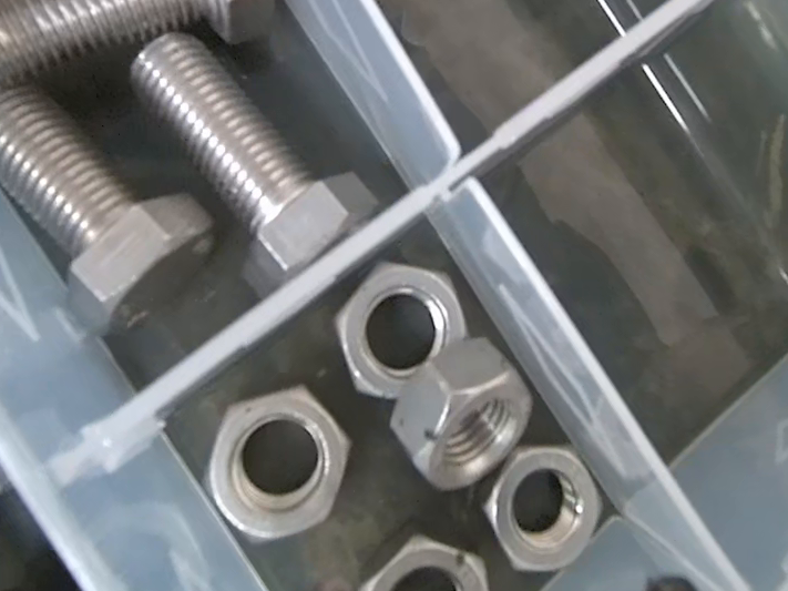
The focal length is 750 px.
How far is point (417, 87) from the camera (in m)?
0.104
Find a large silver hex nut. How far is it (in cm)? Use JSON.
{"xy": [282, 450], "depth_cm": 14.3}
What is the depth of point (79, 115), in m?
0.144
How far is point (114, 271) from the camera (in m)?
0.122
